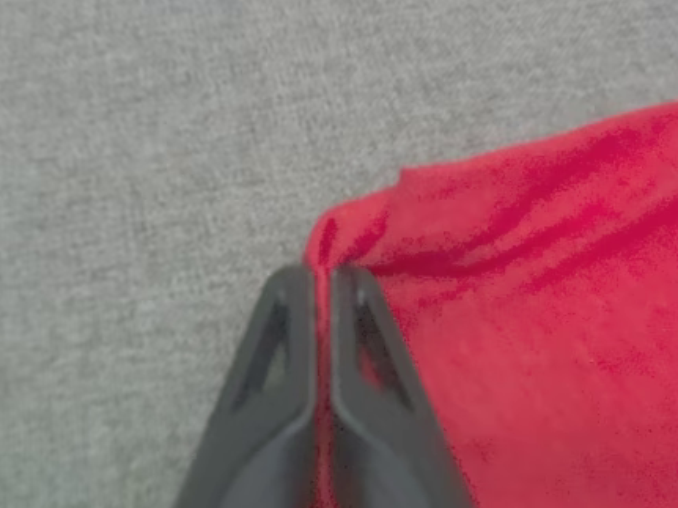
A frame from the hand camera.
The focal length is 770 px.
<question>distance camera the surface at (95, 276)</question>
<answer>109 mm</answer>
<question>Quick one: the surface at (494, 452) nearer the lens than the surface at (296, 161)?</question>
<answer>yep</answer>
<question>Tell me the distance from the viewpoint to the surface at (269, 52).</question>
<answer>135 mm</answer>
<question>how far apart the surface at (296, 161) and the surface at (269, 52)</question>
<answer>26 mm</answer>
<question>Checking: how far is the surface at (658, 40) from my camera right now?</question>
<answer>135 mm</answer>
